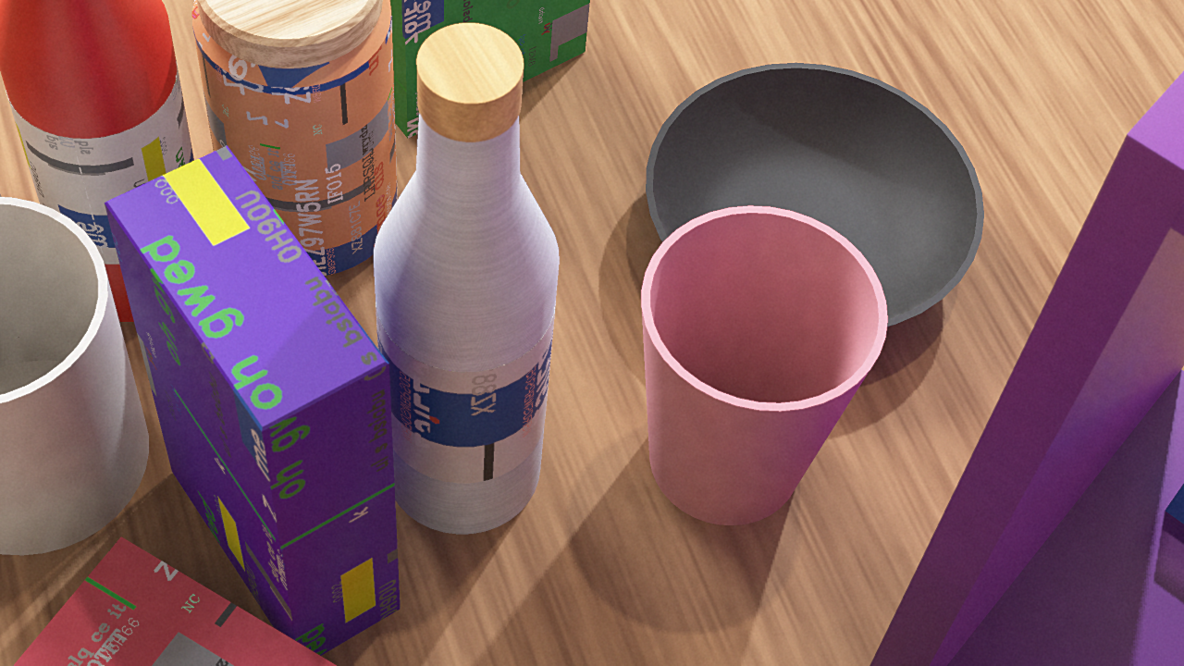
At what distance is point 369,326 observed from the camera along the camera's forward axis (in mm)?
742

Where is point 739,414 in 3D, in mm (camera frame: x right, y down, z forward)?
(49, 27, 614)

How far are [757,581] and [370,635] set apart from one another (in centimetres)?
14.5

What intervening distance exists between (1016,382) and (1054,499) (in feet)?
0.479

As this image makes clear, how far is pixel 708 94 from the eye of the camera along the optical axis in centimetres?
78.3

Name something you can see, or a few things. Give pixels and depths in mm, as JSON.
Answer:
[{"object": "bottle", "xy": [466, 294], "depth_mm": 570}, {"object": "bowl", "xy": [827, 170], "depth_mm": 798}]

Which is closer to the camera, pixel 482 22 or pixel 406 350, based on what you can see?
pixel 406 350

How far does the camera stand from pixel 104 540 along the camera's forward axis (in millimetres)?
682

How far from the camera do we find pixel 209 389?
21.92 inches

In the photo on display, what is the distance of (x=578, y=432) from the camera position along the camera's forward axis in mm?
722

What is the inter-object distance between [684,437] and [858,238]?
17.0cm

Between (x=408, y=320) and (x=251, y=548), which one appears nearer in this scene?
(x=408, y=320)

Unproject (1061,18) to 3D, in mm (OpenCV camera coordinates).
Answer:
(220, -148, 863)

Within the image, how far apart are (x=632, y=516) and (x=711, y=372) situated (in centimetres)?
6.5

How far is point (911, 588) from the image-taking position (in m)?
0.565

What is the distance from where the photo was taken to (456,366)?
596 millimetres

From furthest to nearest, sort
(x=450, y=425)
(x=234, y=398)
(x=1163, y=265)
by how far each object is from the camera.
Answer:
(x=450, y=425)
(x=234, y=398)
(x=1163, y=265)

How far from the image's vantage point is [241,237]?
0.555 metres
